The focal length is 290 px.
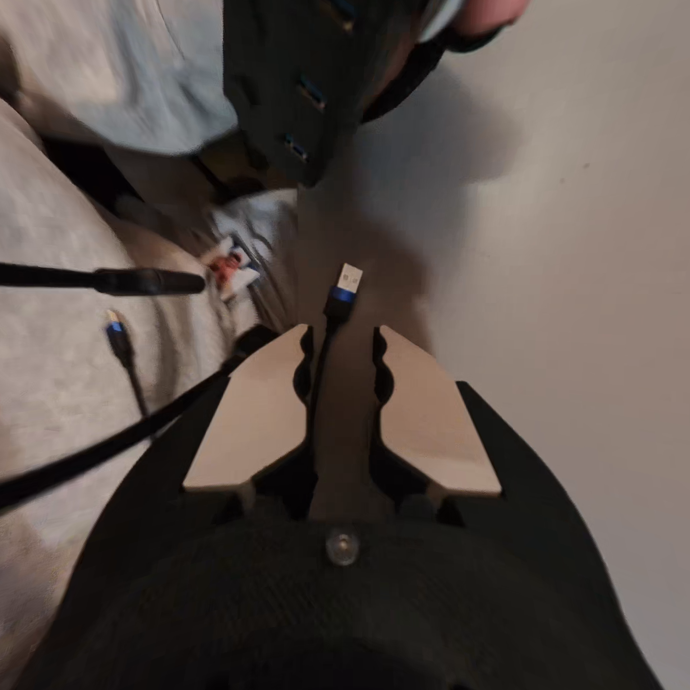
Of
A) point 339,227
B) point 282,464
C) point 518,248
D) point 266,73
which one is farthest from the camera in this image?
point 339,227

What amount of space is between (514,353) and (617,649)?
4.35 inches

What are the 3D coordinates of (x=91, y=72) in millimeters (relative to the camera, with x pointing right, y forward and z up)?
(-144, 165, 155)

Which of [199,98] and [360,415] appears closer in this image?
[360,415]

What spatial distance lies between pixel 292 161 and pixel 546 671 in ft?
0.481

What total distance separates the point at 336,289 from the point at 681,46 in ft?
0.697

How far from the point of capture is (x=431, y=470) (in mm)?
67

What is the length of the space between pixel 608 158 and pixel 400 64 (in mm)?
112

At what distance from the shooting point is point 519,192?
151mm

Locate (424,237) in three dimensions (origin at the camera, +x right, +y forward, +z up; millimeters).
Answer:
(43, 157, 59)

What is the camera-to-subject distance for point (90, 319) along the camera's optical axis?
0.159 meters

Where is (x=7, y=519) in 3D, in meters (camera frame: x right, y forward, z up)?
(-0.155, 0.133, -0.080)

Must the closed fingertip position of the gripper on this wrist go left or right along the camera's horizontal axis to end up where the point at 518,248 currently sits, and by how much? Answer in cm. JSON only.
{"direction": "right", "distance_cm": 8.8}

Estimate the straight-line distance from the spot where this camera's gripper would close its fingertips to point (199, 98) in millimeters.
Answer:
178

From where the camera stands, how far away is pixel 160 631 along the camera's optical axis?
41 mm

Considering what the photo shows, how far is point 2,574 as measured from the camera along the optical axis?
0.129 metres

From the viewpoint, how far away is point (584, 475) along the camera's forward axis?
12.3 cm

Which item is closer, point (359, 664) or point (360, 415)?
point (359, 664)

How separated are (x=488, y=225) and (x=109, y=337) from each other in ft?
0.704

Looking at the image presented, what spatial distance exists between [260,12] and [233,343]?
0.188 m

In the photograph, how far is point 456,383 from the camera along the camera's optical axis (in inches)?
3.71

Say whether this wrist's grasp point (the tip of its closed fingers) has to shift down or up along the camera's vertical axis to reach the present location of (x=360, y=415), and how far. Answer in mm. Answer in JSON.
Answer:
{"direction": "down", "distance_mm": 43}

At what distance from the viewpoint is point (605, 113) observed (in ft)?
0.487

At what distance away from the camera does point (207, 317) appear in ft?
0.728

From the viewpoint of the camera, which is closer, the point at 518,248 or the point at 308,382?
the point at 308,382

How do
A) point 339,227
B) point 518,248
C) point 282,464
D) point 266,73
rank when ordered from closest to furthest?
1. point 282,464
2. point 266,73
3. point 518,248
4. point 339,227

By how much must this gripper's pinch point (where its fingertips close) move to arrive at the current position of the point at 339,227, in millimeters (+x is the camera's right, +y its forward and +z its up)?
(-3, 24, 62)
